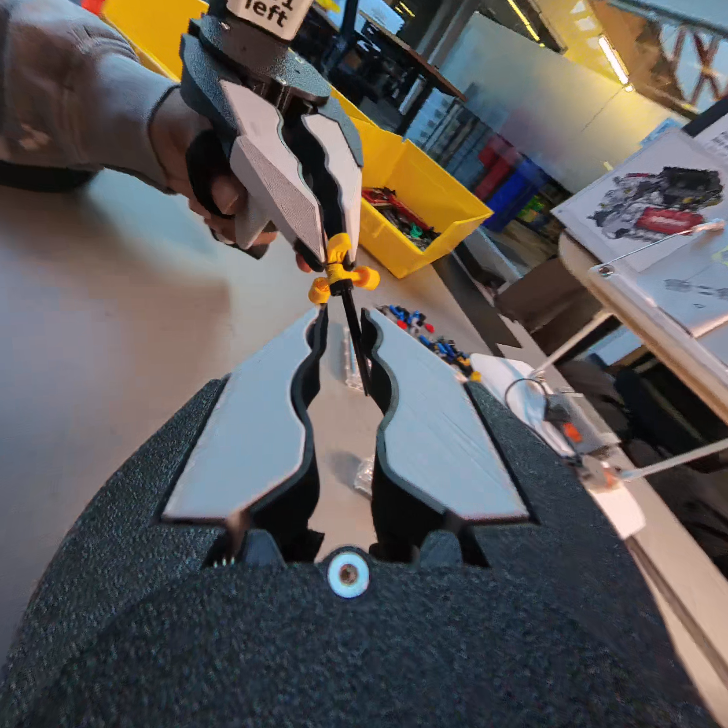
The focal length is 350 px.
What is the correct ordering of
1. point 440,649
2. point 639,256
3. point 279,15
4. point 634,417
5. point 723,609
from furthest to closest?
point 634,417 > point 723,609 > point 639,256 > point 279,15 > point 440,649

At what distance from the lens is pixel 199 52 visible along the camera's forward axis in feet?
0.514

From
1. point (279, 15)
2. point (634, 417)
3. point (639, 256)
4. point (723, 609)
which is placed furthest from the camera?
point (634, 417)

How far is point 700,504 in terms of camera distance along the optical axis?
2.618 meters

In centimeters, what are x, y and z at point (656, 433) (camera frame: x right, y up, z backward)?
(129.3, -30.4, -165.7)

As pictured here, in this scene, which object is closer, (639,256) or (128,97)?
(128,97)

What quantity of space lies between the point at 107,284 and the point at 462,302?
0.469 meters

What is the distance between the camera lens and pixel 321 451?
0.233m

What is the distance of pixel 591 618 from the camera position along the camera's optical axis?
0.178 ft

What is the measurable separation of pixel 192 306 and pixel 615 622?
0.260 meters

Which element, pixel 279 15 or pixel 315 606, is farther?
pixel 279 15

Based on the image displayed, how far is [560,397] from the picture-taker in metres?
0.422

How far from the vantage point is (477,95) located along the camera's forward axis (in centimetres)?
482.7

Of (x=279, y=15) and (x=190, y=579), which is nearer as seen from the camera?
(x=190, y=579)

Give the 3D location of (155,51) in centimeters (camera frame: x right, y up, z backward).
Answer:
(-26.0, 38.8, -41.0)

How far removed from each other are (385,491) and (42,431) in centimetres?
16.7

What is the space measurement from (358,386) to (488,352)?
262mm

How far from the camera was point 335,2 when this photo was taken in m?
3.754

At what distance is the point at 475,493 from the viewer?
0.070 meters

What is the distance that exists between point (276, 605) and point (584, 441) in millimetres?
435

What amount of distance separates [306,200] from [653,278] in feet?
1.109

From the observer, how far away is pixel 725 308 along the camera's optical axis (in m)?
0.295

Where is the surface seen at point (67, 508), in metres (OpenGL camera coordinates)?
(-0.122, -0.059, -0.143)
